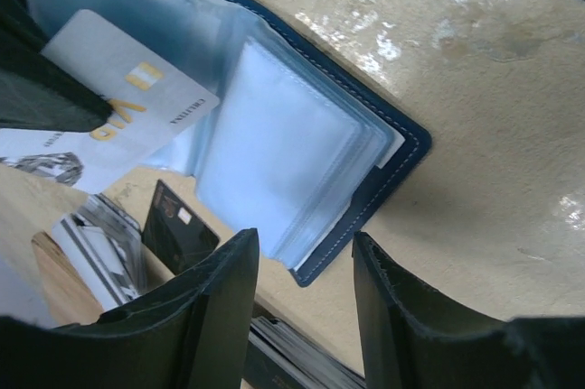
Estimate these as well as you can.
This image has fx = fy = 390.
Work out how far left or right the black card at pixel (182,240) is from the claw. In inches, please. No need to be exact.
3 in to the left
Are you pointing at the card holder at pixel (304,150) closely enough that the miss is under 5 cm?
yes
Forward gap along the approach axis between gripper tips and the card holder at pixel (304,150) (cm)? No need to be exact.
around 2 cm
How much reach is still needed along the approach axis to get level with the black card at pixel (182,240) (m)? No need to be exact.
around 0.06 m
